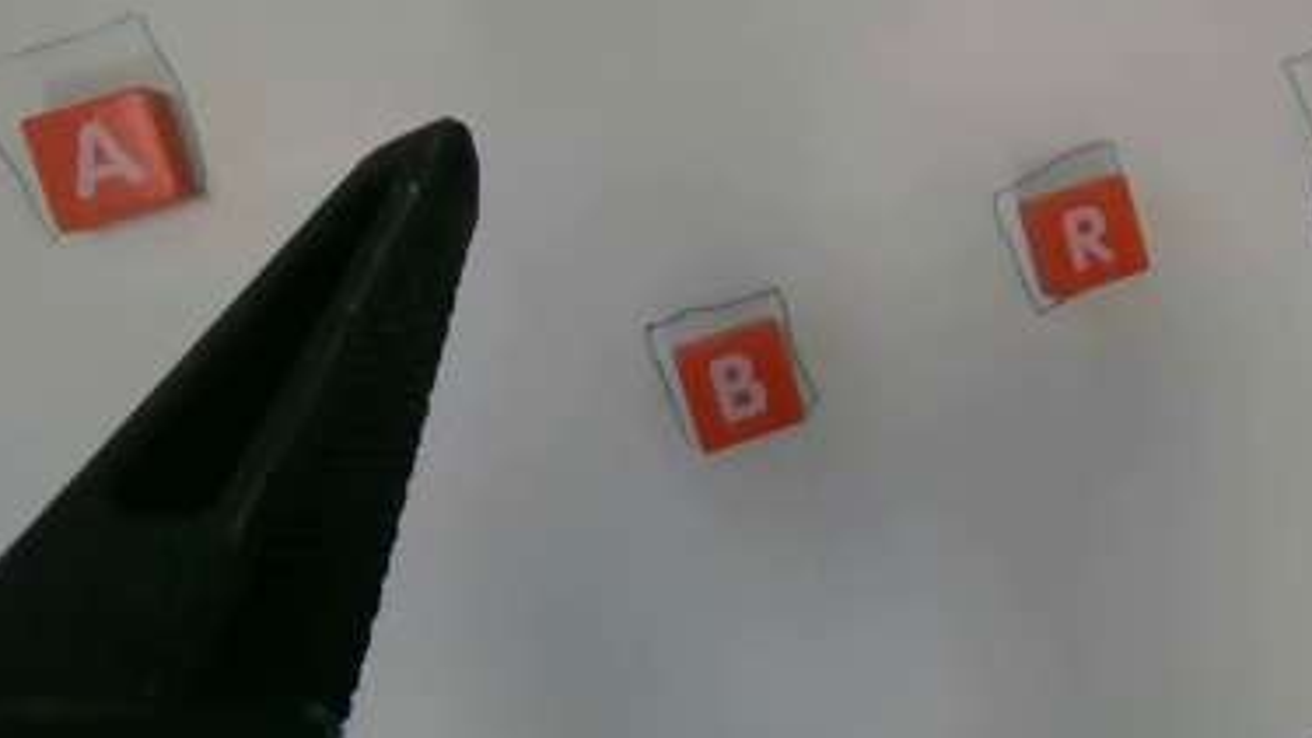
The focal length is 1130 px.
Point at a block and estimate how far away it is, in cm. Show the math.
Position in the image: (106, 141)
Opposite edges: (94, 104), (130, 213)
Size in the image = √((130 - 94)² + (213 - 104)²) = 115 px
True size ≈ 2.8 cm
Depth = focal length × true size / size in the image = 1130 × 2.8 / 115 = 27.5 cm
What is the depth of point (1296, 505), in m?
0.36
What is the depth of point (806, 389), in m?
0.33
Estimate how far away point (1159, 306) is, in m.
0.35
